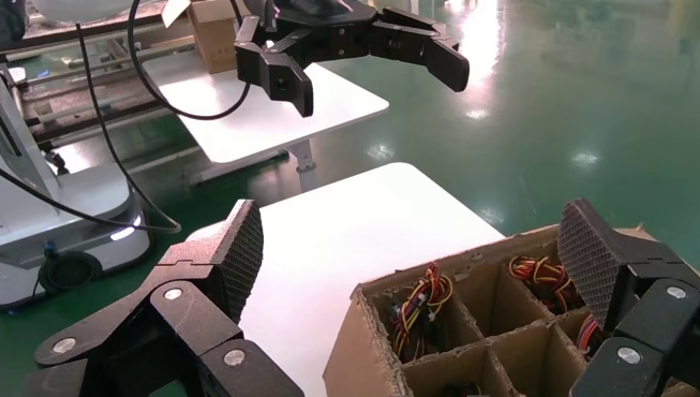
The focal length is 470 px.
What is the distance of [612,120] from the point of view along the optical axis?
237.1 centimetres

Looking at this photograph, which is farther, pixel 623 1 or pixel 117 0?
pixel 623 1

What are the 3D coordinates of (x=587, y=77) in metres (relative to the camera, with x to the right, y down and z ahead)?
(1.495, -0.757, 2.822)

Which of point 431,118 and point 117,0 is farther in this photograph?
point 431,118

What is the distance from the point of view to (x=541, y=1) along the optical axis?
418.2cm

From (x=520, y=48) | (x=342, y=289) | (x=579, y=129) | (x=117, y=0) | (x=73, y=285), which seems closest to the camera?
(x=117, y=0)

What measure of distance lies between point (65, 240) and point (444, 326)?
5.239 ft

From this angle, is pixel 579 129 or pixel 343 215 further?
pixel 579 129

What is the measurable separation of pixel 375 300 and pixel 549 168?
5.972 ft

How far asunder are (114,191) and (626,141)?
2.271 m

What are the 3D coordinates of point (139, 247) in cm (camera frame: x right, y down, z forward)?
(-78.5, 18.3, 180.3)

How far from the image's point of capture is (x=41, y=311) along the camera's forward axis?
1.657 meters

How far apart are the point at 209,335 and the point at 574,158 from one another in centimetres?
229.9

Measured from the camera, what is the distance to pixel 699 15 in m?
3.632

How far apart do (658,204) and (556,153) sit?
19.75 inches

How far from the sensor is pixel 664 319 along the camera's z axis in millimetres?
86

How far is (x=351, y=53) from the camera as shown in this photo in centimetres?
35.2

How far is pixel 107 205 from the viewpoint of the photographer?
1.646 meters

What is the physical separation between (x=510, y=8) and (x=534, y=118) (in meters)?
2.161

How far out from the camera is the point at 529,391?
0.483 meters

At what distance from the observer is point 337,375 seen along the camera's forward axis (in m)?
0.507

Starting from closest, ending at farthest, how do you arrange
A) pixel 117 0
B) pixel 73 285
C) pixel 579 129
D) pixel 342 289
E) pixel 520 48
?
pixel 117 0
pixel 342 289
pixel 73 285
pixel 579 129
pixel 520 48

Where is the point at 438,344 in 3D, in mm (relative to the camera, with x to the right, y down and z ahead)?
(95, 155, 492)
